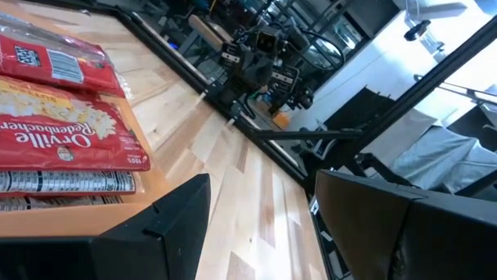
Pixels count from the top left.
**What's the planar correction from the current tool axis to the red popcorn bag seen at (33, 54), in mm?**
223 millimetres left / 44 millimetres up

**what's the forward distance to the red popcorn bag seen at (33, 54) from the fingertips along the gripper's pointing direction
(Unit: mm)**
around 187 millimetres

